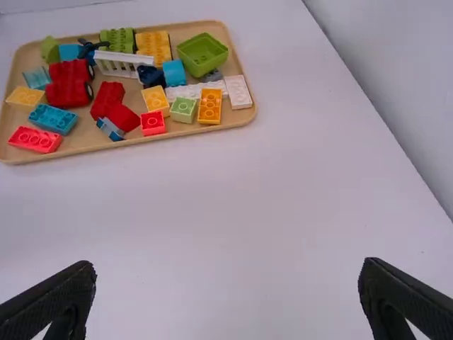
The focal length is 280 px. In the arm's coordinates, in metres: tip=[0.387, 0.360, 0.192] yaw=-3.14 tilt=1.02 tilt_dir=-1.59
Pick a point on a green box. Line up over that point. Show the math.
Green box: pixel (202, 53)
Spot straight below the gripper: (223, 324)
Offset right in the image ≈ -0.038 m
Offset up in the image ≈ 0.398 m
Image right, in the arm's axes = (cos(yaw), sin(yaw)) = (cos(-3.14), sin(-3.14)) = (-1.000, -0.002)
Image up, in the arm's axes = (-sin(yaw), cos(yaw)) = (0.002, -1.000)
Move = offset right · image right + offset up · image up = -0.038 · (-1.000, -0.002) + 0.398 · (0.002, -1.000) = (0.039, -0.398) m
New position = tip + move = (0.387, 0.360) + (0.039, -0.398) = (0.426, -0.038) m
Distance to move = √(0.039² + (-0.398)²) = 0.400 m
Lined up to begin with (within 0.02 m)? 0.400 ≥ 0.02, so no
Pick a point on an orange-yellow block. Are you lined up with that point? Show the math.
Orange-yellow block: pixel (209, 108)
Spot straight below the gripper: (223, 324)
Offset right in the image ≈ -0.022 m
Offset up in the image ≈ 0.278 m
Image right, in the arm's axes = (cos(yaw), sin(yaw)) = (cos(-3.14), sin(-3.14)) = (-1.000, -0.002)
Image up, in the arm's axes = (-sin(yaw), cos(yaw)) = (0.002, -1.000)
Move = offset right · image right + offset up · image up = -0.022 · (-1.000, -0.002) + 0.278 · (0.002, -1.000) = (0.023, -0.278) m
New position = tip + move = (0.387, 0.360) + (0.023, -0.278) = (0.410, 0.082) m
Distance to move = √(0.023² + (-0.278)²) = 0.279 m
Lined up (within 0.02 m)? 0.279 ≥ 0.02, so no
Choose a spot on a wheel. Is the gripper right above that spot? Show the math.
Wheel: pixel (88, 88)
Spot straight below the gripper: (223, 324)
Offset right in the image ≈ -0.211 m
Offset up in the image ≈ 0.319 m
Image right, in the arm's axes = (cos(yaw), sin(yaw)) = (cos(-3.14), sin(-3.14)) = (-1.000, -0.002)
Image up, in the arm's axes = (-sin(yaw), cos(yaw)) = (0.002, -1.000)
Move = offset right · image right + offset up · image up = -0.211 · (-1.000, -0.002) + 0.319 · (0.002, -1.000) = (0.212, -0.319) m
New position = tip + move = (0.387, 0.360) + (0.212, -0.319) = (0.599, 0.041) m
Distance to move = √(0.212² + (-0.319)²) = 0.383 m
Lined up (within 0.02 m)? 0.383 ≥ 0.02, so no
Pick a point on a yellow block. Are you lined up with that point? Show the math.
Yellow block: pixel (154, 98)
Spot straight below the gripper: (223, 324)
Offset right in the image ≈ -0.105 m
Offset up in the image ≈ 0.293 m
Image right, in the arm's axes = (cos(yaw), sin(yaw)) = (cos(-3.14), sin(-3.14)) = (-1.000, -0.002)
Image up, in the arm's axes = (-sin(yaw), cos(yaw)) = (0.002, -1.000)
Move = offset right · image right + offset up · image up = -0.105 · (-1.000, -0.002) + 0.293 · (0.002, -1.000) = (0.106, -0.293) m
New position = tip + move = (0.387, 0.360) + (0.106, -0.293) = (0.493, 0.067) m
Distance to move = √(0.106² + (-0.293)²) = 0.312 m
Lined up (within 0.02 m)? 0.312 ≥ 0.02, so no
